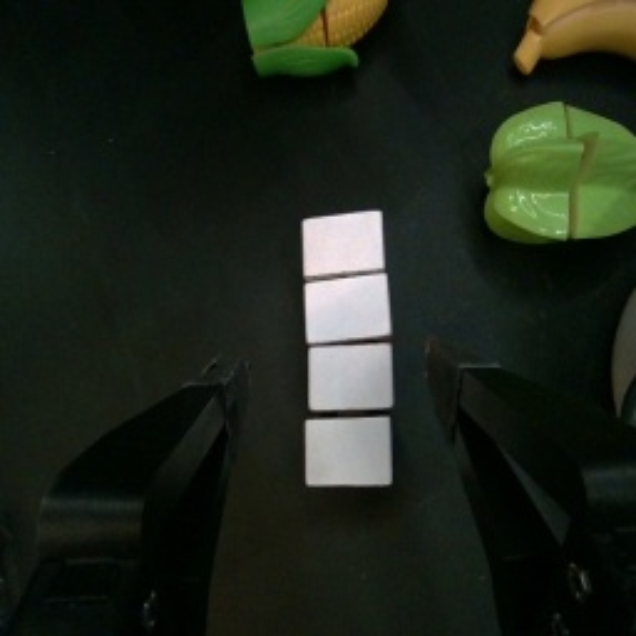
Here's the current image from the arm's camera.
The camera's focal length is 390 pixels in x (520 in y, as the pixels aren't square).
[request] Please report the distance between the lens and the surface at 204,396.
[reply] Approximately 0.107 meters
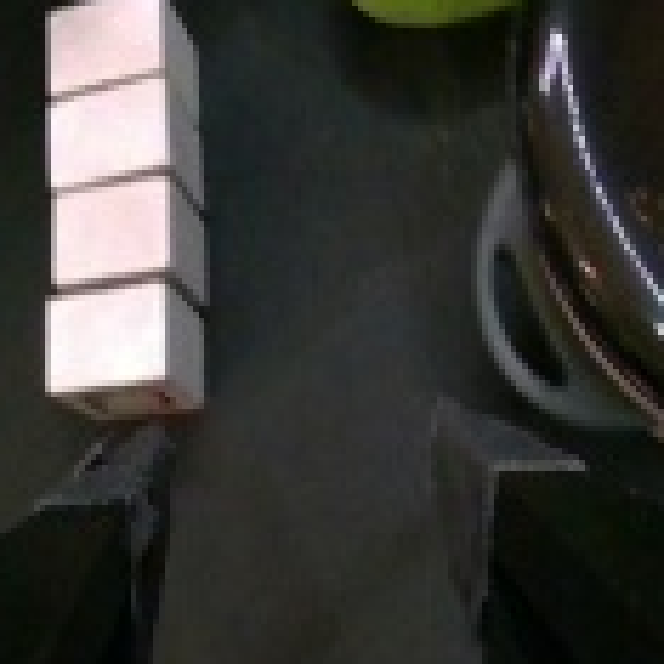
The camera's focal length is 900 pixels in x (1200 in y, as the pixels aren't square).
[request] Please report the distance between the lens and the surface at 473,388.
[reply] Approximately 0.254 meters
